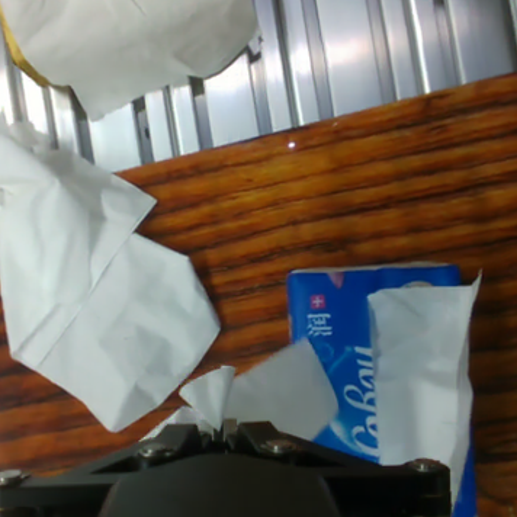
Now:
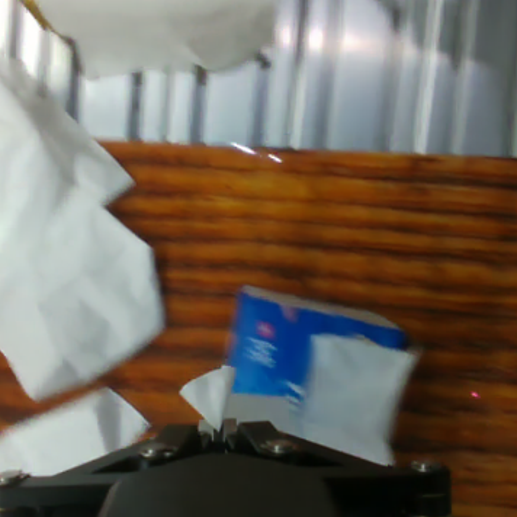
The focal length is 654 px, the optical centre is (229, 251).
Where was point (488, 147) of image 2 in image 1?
[498, 66]
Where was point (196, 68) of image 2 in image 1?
[190, 79]
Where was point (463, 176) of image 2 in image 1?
[476, 102]
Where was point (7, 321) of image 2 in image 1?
[76, 366]
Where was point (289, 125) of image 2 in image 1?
[293, 105]
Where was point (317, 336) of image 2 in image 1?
[372, 294]
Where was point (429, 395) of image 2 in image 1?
[505, 329]
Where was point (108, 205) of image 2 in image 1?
[139, 230]
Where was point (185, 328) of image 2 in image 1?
[242, 328]
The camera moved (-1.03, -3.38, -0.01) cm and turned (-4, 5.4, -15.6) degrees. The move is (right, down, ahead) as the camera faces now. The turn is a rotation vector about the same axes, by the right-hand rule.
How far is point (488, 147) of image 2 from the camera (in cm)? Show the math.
Same point in image 1: (498, 66)
Lens distortion: small
With the camera's turn undone = (498, 66) rotated by (4, -5.4, 15.6) degrees = (478, 94)
Shift in y = 94 - 147 = -53 px
Pixels from centre = 94 - 251 = -157 px
Depth = (focal length · move down - pixels from centre · move ahead) / shift = (654 · (-3.38) - (-157) · (-0.01)) / (-53) = (-2210.52 - 1.57) / (-53) = -2212.09 / (-53) = 41.7 cm
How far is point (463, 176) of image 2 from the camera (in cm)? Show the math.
Same point in image 1: (476, 102)
Lens distortion: small
With the camera's turn undone = (476, 102) rotated by (4, -5.4, 15.6) degrees = (448, 122)
Shift in y = 122 - 176 = -54 px
Pixels from centre = 122 - 251 = -129 px
Depth = (focal length · move down - pixels from centre · move ahead) / shift = (654 · (-3.38) - (-129) · (-0.01)) / (-54) = (-2210.52 - 1.29) / (-54) = -2211.81 / (-54) = 41.0 cm
